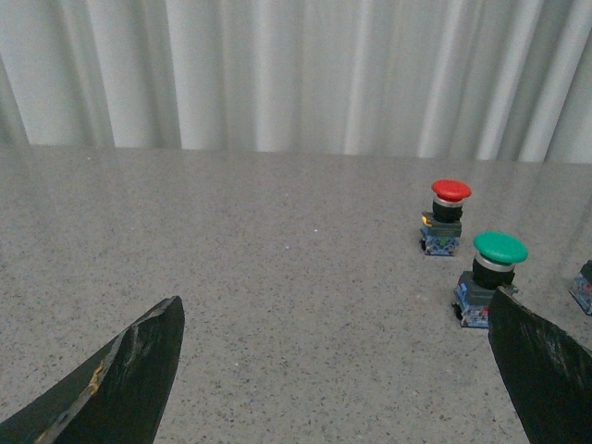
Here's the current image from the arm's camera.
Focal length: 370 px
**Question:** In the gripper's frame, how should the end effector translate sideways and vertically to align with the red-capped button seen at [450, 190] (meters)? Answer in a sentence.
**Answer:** It's 0.147 m right and 0.082 m down in the gripper's frame.

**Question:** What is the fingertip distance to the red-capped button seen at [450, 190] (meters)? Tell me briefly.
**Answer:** Around 0.310 m, I'd say.

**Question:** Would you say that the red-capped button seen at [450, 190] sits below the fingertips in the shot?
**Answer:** No.

